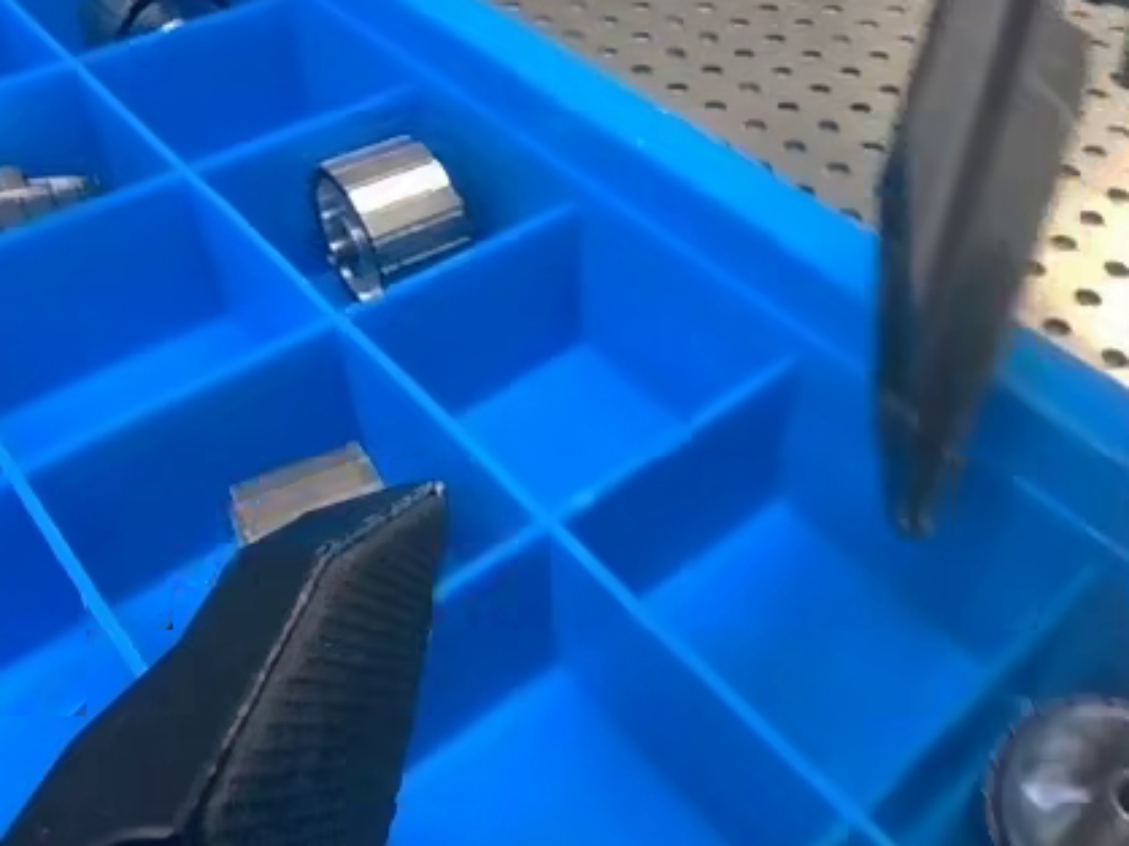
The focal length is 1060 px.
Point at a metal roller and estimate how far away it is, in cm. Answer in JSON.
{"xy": [387, 204], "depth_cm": 20.7}
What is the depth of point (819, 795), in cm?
12.8
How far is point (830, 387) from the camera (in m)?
0.17
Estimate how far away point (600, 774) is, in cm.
15.8
